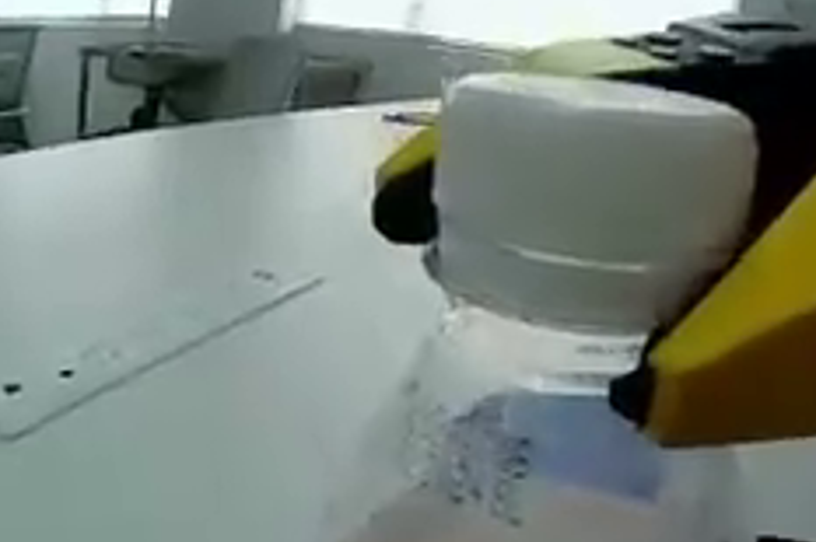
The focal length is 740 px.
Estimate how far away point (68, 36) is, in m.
3.059
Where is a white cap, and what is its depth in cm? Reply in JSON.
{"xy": [593, 201], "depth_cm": 6.2}
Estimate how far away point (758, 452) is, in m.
0.386
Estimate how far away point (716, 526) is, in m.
0.078
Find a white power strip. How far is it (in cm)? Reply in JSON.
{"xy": [43, 393], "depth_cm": 32.3}
